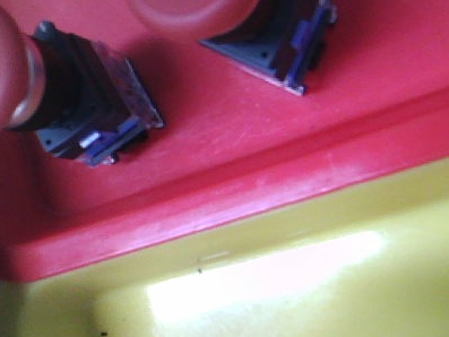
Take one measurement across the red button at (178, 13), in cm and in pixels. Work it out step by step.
Actual span ≈ 2.8 cm
Edge pixels: (136, 13), (251, 13)
Span in the image = 251 - 136 = 115 px
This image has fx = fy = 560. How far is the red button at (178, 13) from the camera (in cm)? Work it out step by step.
Depth = focal length · actual span / span in the image = 560 · 2.8 / 115 = 13.6 cm
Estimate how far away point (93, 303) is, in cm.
23.1
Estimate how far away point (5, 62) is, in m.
0.15
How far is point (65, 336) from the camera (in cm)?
22.2
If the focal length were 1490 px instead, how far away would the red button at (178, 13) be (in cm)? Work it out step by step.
Depth = focal length · actual span / span in the image = 1490 · 2.8 / 115 = 36.3 cm
